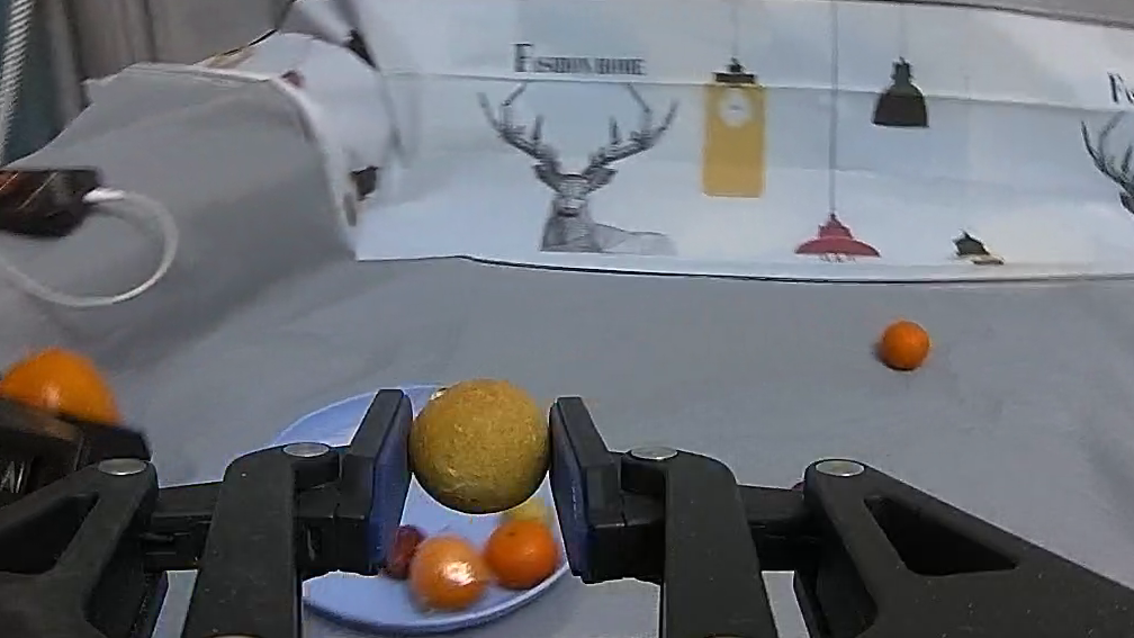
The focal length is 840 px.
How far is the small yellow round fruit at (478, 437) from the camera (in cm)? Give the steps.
True size ≈ 2.2 cm
Endpoints: (478, 379), (478, 512)
Apparent size = 512 - 379 = 133 px
Distance = focal length × true size / apparent size = 840 × 2.2 / 133 = 13.9 cm
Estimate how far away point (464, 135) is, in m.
0.83
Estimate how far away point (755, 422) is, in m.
0.53
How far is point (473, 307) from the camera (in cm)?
68.3
